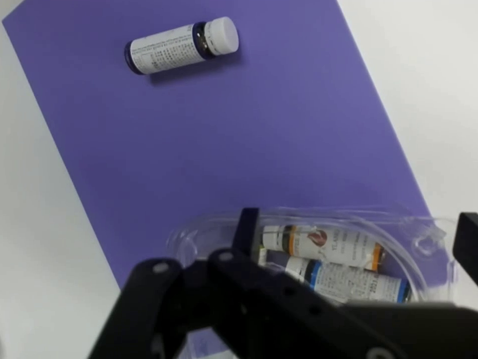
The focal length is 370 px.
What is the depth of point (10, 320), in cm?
37.3
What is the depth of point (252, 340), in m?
0.098
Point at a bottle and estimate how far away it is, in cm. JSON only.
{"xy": [181, 46], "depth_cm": 24.0}
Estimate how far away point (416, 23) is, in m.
0.218
